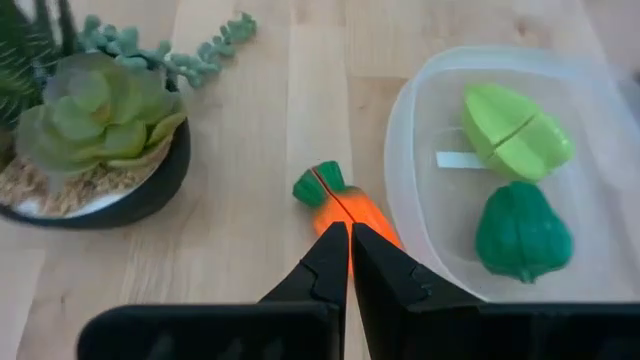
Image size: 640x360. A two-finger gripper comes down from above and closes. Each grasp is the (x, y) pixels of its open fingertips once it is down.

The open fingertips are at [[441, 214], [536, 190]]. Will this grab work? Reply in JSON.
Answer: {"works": false, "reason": "blocked"}

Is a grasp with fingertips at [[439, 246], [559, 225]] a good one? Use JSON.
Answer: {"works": true}

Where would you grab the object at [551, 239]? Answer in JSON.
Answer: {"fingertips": [[472, 181], [530, 299]]}

